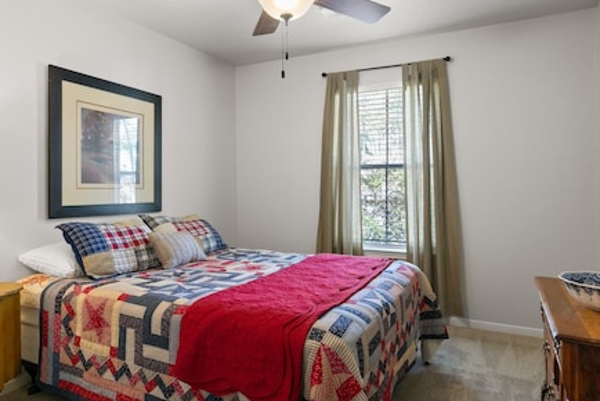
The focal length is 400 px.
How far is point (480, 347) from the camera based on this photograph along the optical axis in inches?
132

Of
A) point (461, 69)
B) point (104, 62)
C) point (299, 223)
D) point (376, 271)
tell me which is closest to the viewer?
point (376, 271)

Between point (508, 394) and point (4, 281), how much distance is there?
3.28m

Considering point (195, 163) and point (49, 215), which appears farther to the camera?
point (195, 163)

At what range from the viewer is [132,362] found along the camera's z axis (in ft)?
6.84

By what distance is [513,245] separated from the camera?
3.64 meters

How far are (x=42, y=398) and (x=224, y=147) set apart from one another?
2943 mm

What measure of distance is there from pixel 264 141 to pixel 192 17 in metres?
1.68

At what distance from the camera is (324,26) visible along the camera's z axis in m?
3.60

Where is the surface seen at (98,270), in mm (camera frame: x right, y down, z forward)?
(-1289, 443, 2548)

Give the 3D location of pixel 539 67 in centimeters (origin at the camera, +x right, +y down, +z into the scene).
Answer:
(204, -115, 349)

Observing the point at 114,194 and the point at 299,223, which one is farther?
the point at 299,223

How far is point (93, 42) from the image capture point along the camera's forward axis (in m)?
3.10

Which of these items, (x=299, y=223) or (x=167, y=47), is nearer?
(x=167, y=47)

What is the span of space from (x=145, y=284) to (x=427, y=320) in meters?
1.93

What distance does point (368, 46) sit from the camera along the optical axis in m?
4.11

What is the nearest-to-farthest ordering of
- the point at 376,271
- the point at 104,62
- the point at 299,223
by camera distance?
the point at 376,271
the point at 104,62
the point at 299,223

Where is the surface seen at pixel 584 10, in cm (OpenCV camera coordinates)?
(231, -156, 333)

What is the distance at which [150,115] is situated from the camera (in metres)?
3.61

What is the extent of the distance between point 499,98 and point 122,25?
3.35m

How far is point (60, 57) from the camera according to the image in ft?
9.41

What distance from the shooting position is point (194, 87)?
4178mm

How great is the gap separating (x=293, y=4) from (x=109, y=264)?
1.94 metres
